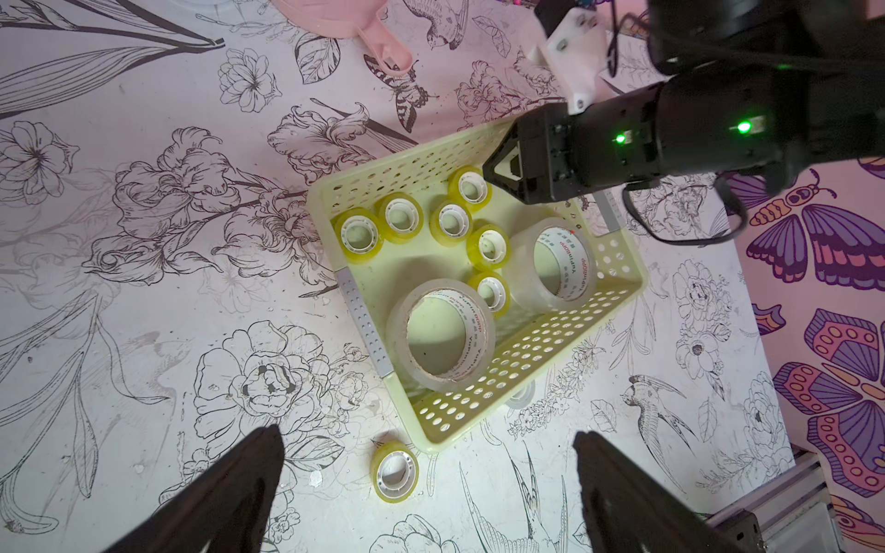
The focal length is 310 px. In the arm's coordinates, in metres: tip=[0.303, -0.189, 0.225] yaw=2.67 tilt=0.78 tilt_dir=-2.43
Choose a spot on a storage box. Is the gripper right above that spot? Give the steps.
Storage box: at (502, 364)
Going straight down, the gripper lands at: (346, 383)
Offset right in the picture ≈ 0.139 m
Offset up in the picture ≈ 0.015 m
Picture right, in the arm's axes = (cos(yaw), sin(yaw)) = (cos(2.67), sin(2.67)) = (-0.891, 0.454)
Picture up, in the arm's axes = (-sin(yaw), cos(yaw)) = (-0.454, -0.891)
Move = offset right × picture right + offset up × picture up = 0.139 × (-0.891, 0.454) + 0.015 × (-0.454, -0.891) = (-0.131, 0.050) m
Target = tip + move = (0.303, -0.189) + (-0.131, 0.050) = (0.172, -0.139) m
Length of the move = √((-0.131)² + 0.050²) = 0.140 m
Lined up (within 0.02 m)? 0.140 ≥ 0.02, so no
